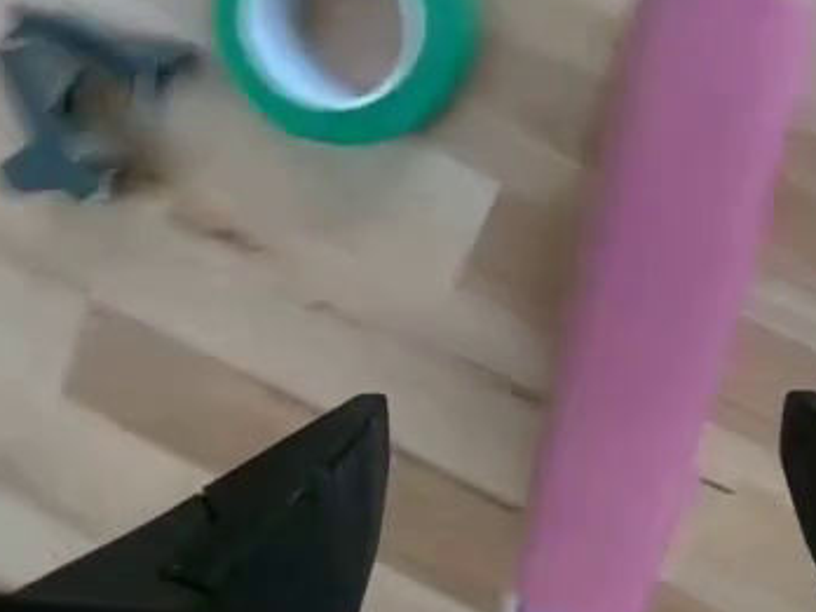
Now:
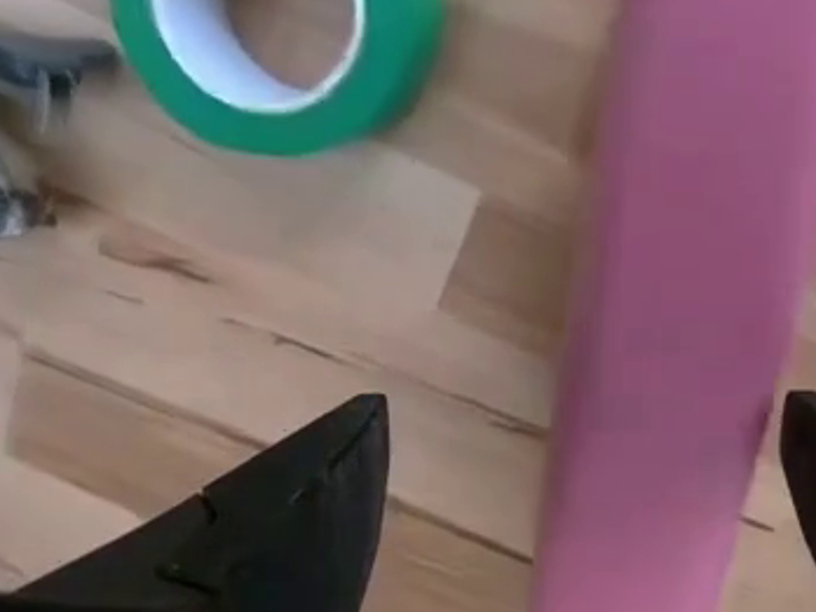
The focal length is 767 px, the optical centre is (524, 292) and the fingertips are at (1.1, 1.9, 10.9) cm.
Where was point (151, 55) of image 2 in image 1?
[239, 56]
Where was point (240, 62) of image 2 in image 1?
[311, 66]
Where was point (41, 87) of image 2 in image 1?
[143, 77]
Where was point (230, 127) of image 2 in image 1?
[298, 120]
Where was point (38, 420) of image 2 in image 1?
[95, 368]
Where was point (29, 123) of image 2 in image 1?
[126, 107]
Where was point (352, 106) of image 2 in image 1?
[400, 109]
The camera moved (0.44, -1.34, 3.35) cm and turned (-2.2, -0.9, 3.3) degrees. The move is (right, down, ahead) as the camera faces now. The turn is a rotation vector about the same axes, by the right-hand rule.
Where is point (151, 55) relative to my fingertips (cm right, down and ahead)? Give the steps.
In image 1: (239, 56)
Lens distortion: small
Corrected for the turn = (239, 56) rotated by (2.2, 0.9, -3.3) degrees = (235, 42)
Shift in x = 235 - 151 = 84 px
Pixels from centre = 235 - 524 = -289 px
Depth = (focal length * move right - pixels from centre * move ahead) / shift = (767 * 0.44 - (-289) * 3.35) / 84 = (337.48 - (-968.15)) / 84 = 1305.63 / 84 = 15.5 cm
Right of the camera = (x - centre x) * depth / focal length = (151 - 524) * 15.5 / 767 = -7.5 cm
Down from the camera = (y - centre y) * depth / focal length = (55 - 292) * 15.5 / 767 = -4.8 cm
Offset = (right, down, depth) - fingertips = (-7.5, -4.8, 15.5) - (1.1, 1.9, 10.9) = (-8.6, -6.7, 4.6) cm
Would closing now pinch that exact spot? no
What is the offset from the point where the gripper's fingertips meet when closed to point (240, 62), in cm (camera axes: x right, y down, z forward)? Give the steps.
In image 1: (311, 66)
Lens distortion: small
Corrected for the turn = (311, 66) rotated by (2.2, 0.9, -3.3) degrees = (308, 47)
Shift in x = 308 - 240 = 68 px
Pixels from centre = 308 - 524 = -216 px
Depth = (focal length * move right - pixels from centre * move ahead) / shift = (767 * 0.44 - (-216) * 3.35) / 68 = (337.48 - (-723.6)) / 68 = 1061.08 / 68 = 15.6 cm
Right of the camera = (x - centre x) * depth / focal length = (240 - 524) * 15.6 / 767 = -5.8 cm
Down from the camera = (y - centre y) * depth / focal length = (62 - 292) * 15.6 / 767 = -4.7 cm
Offset = (right, down, depth) - fingertips = (-5.8, -4.7, 15.6) - (1.1, 1.9, 10.9) = (-6.9, -6.6, 4.7) cm
Would closing now pinch that exact spot? no
